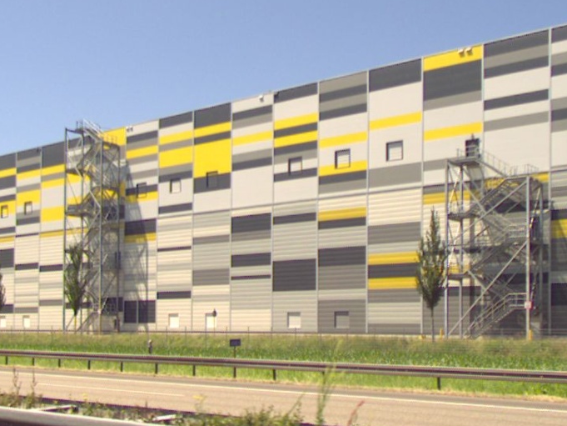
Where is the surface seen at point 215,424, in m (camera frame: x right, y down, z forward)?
(-1.08, 3.27, 12.91)

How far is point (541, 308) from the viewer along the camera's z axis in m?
76.9

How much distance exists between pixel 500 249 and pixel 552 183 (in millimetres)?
7577

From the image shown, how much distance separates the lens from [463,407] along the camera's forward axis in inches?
760

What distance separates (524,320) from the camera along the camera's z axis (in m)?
78.6

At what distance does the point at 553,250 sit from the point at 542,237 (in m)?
1.51

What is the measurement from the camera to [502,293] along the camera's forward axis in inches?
3140

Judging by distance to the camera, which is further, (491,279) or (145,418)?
(491,279)

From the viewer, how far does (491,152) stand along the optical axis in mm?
82607

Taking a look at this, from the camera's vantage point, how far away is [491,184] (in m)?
82.0

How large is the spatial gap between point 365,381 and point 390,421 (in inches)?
620

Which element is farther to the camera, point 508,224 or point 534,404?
point 508,224

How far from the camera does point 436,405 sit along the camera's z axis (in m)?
19.5

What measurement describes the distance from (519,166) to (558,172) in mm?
3819

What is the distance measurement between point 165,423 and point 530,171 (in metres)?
71.8

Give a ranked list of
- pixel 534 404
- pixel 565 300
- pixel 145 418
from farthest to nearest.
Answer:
pixel 565 300 → pixel 534 404 → pixel 145 418

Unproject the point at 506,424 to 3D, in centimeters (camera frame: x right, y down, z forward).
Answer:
(400, 370, 1498)

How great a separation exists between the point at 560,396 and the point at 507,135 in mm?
60497

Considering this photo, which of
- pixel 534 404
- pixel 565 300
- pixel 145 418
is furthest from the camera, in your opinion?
pixel 565 300

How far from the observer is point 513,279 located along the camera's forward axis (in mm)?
79070

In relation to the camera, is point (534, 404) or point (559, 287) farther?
point (559, 287)

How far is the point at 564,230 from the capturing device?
7733 centimetres

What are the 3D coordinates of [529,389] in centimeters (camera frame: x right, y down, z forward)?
(741, 524, 2540)
